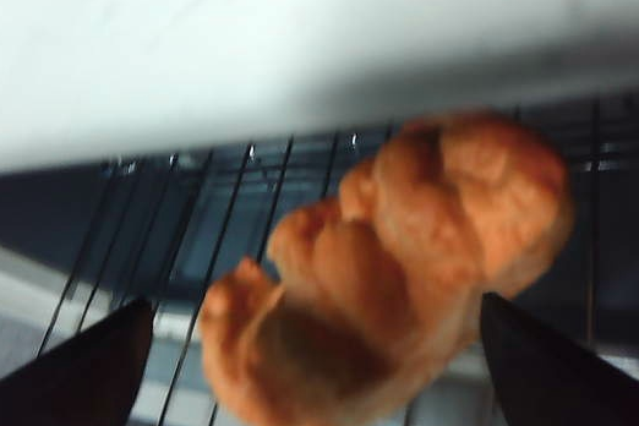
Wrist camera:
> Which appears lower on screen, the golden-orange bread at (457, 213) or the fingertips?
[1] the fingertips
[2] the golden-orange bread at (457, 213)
1
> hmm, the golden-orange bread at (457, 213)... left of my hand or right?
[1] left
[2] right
2
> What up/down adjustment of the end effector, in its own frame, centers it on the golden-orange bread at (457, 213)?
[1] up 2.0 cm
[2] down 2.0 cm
1
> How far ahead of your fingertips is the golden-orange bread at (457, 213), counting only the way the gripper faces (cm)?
0.9 cm
